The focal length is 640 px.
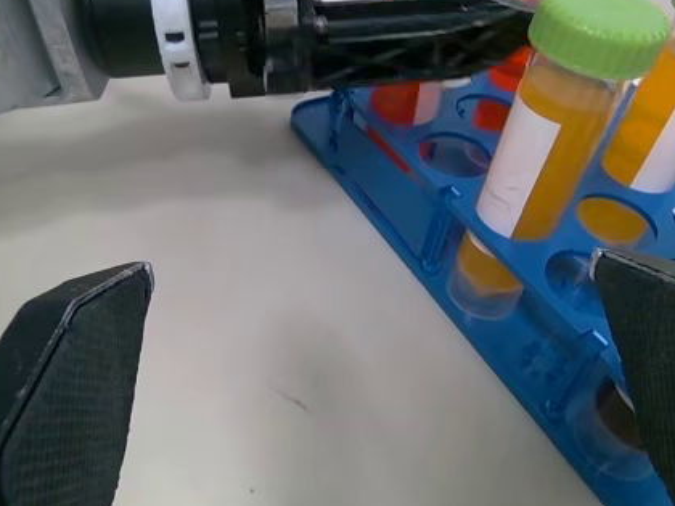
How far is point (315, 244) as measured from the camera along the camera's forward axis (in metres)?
0.255

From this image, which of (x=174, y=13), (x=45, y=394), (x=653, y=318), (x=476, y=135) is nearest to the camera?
(x=45, y=394)

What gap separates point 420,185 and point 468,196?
0.018 metres

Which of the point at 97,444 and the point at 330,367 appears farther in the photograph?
the point at 330,367

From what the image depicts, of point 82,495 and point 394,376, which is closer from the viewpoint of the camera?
point 82,495

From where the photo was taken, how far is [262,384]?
0.205 metres

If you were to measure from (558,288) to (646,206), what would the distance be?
0.183ft

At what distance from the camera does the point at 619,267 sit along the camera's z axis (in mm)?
95

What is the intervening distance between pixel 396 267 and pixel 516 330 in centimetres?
5.4

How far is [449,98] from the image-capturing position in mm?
255

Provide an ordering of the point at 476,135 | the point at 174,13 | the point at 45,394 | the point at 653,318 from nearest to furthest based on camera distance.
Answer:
the point at 45,394 < the point at 653,318 < the point at 174,13 < the point at 476,135

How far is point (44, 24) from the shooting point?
17.8 cm

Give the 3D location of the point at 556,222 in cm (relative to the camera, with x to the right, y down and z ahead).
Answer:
(6.8, -1.0, 20.0)

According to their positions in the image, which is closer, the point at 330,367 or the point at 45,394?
the point at 45,394

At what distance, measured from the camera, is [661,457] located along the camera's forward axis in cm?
8.5

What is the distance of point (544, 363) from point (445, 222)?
0.184 feet

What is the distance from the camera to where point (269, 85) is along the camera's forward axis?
0.643 feet

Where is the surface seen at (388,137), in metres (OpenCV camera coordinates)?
(0.018, -0.042, 0.232)

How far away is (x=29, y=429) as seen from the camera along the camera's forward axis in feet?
0.197

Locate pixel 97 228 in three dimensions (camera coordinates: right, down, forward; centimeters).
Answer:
(-9.3, -0.9, 24.1)

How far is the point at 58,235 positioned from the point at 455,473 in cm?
16.5

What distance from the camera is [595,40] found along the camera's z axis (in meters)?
0.154

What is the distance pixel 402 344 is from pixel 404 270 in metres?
0.036
